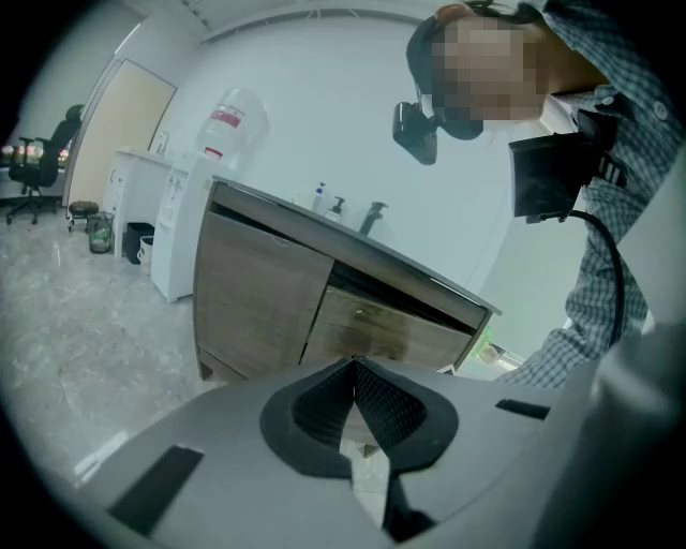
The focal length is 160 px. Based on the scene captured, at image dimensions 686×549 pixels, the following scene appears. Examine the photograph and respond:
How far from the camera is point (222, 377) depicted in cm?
45.2

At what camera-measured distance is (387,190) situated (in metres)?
0.721

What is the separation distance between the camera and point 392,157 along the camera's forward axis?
0.687m

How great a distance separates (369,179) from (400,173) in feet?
0.518

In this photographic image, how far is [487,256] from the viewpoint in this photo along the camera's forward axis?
712 millimetres

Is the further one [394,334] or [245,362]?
[245,362]

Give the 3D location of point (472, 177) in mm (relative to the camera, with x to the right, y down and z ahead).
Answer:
(658, -508, 649)

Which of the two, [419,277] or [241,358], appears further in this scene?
[241,358]

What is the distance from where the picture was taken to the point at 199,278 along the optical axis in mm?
376

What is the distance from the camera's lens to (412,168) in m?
0.686

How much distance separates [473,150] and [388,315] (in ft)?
3.334

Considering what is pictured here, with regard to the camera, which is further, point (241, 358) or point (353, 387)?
point (241, 358)

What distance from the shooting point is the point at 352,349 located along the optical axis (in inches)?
12.79

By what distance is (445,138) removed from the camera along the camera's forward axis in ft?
2.061

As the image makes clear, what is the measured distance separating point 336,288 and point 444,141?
96.2 cm

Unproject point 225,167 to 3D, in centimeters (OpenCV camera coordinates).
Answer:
(-71.5, -62.8, 72.2)

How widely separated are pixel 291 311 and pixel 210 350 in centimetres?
37.9

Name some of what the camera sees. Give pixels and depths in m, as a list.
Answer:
- cabinet (280, 312): 0.368 m
